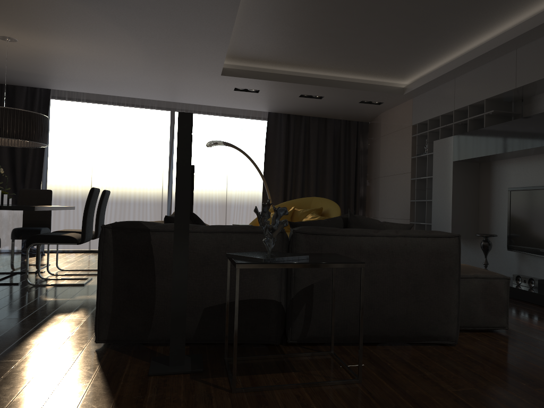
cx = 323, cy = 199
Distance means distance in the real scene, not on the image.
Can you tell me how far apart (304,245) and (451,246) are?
0.90 metres

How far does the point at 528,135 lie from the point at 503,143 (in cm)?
38

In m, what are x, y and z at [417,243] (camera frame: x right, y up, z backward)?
(0.57, -0.27, -2.82)

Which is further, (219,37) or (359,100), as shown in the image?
(359,100)

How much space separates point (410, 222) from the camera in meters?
6.87

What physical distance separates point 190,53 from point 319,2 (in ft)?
5.67

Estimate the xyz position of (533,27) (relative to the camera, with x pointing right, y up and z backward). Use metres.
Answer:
(1.90, 1.55, -4.22)

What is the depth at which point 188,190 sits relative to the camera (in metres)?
2.32

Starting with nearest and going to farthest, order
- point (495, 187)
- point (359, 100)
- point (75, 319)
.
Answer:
point (75, 319) → point (495, 187) → point (359, 100)

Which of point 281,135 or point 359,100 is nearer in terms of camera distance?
point 359,100

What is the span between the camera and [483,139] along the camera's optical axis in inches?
206

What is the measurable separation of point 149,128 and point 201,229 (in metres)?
5.87

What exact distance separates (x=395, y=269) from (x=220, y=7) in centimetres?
271

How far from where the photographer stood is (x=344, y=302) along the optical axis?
2.71 m

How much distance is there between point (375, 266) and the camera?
9.02 ft

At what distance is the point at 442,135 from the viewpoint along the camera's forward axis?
242 inches

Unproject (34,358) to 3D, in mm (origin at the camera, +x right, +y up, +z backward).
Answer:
(-1476, -815, -2389)

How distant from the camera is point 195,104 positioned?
27.1 ft

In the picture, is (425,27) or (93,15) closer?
(93,15)

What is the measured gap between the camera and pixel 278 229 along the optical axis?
7.61 feet

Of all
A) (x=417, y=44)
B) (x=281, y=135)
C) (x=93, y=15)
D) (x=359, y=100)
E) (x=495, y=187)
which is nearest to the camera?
(x=93, y=15)

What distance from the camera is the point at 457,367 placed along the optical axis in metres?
2.45

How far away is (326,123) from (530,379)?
6906 millimetres
